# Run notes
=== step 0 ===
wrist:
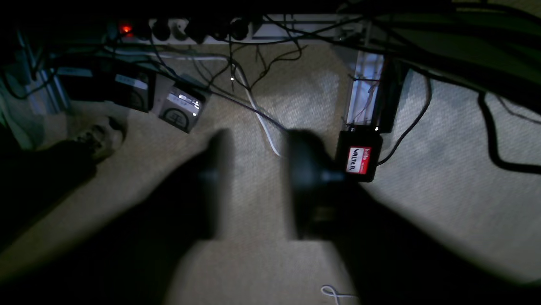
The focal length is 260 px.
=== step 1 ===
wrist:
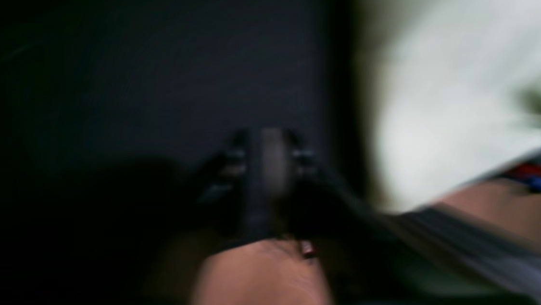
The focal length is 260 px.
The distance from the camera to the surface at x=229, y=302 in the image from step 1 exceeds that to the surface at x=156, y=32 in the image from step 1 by 3.6 centimeters.
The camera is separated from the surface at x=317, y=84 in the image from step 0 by 63.6 centimeters.
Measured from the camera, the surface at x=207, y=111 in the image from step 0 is 68.7 centimeters away.
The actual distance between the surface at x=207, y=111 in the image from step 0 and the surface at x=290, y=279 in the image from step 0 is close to 65.7 centimeters.
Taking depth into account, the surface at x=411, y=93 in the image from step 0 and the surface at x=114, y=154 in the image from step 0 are 81.6 centimeters apart.
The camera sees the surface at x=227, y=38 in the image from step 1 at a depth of 15.5 centimeters.
